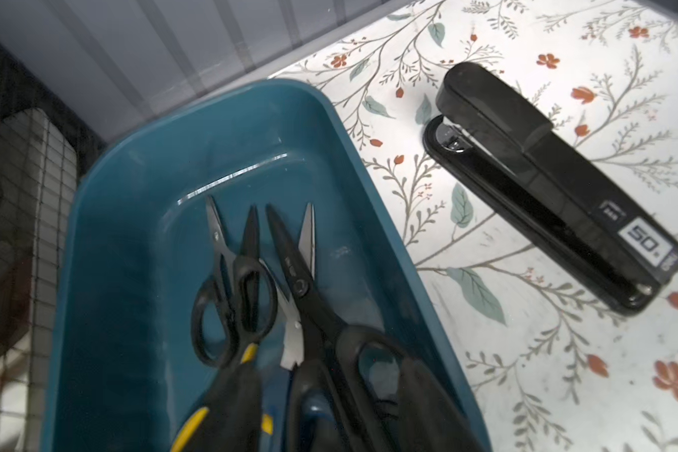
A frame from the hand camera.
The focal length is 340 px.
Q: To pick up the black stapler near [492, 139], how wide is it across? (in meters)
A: 0.054 m
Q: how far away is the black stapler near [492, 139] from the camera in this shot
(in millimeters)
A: 195 mm
